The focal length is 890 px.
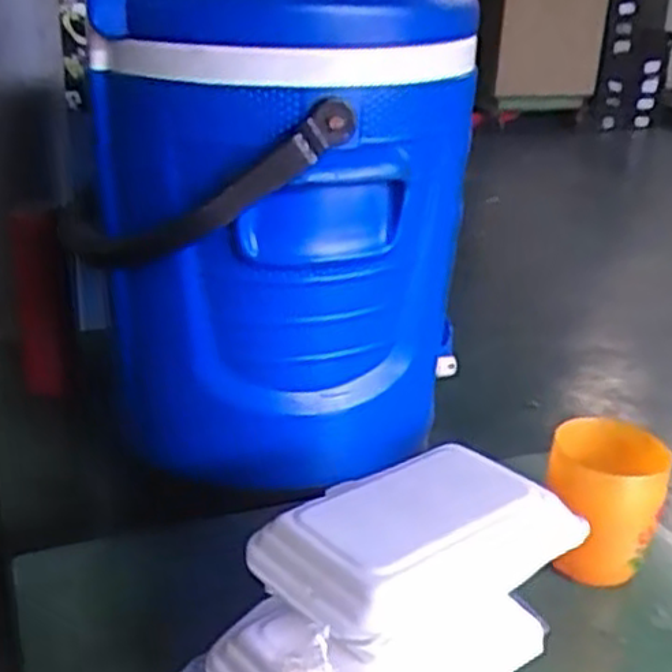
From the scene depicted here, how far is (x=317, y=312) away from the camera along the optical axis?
696mm

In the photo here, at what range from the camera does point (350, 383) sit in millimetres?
727

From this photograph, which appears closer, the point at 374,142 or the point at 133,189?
the point at 374,142

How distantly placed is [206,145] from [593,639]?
1.434 feet

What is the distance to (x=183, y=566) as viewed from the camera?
690 millimetres

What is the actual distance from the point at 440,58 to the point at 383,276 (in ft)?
0.557

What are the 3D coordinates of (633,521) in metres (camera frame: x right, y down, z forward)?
(0.206, 0.128, 0.628)

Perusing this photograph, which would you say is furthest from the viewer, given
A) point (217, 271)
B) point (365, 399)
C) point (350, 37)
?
point (365, 399)

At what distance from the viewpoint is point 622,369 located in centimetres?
262.1

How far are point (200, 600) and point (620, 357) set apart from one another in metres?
2.192

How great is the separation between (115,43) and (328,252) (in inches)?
8.35

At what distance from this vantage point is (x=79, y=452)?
108.0 centimetres

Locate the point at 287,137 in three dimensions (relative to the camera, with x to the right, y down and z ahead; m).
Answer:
(-0.032, -0.131, 0.588)

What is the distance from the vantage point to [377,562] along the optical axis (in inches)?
18.64

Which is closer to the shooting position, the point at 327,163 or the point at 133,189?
the point at 327,163

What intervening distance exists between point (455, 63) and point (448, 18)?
0.033 metres

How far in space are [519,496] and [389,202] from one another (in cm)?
24.9

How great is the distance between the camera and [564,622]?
0.610 m

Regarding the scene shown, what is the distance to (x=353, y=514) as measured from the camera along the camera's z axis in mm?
510

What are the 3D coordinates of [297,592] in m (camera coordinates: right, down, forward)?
(-0.021, 0.138, 0.480)

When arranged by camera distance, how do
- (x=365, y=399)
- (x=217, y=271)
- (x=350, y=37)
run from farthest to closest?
(x=365, y=399) > (x=217, y=271) > (x=350, y=37)

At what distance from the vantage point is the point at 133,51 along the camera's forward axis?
62.6 centimetres

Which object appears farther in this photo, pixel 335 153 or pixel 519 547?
pixel 335 153
